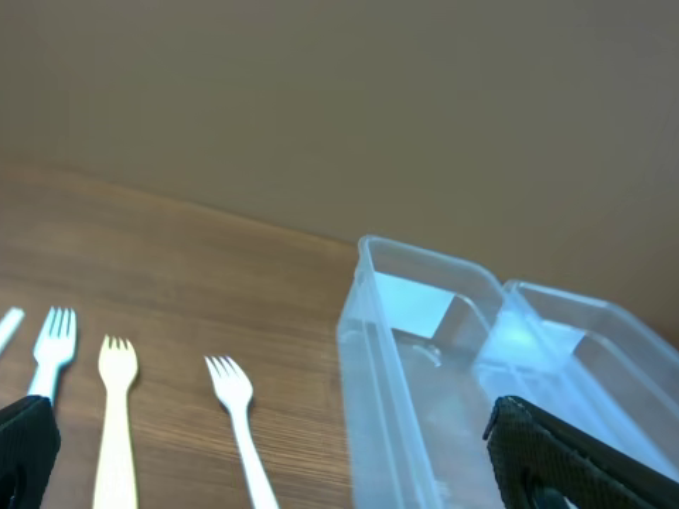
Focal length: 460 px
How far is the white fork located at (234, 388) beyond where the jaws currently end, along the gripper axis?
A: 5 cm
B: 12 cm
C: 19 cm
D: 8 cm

C

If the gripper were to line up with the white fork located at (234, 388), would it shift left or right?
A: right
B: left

B

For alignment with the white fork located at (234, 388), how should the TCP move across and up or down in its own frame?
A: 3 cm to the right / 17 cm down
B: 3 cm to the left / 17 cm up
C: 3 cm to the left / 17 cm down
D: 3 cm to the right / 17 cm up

C

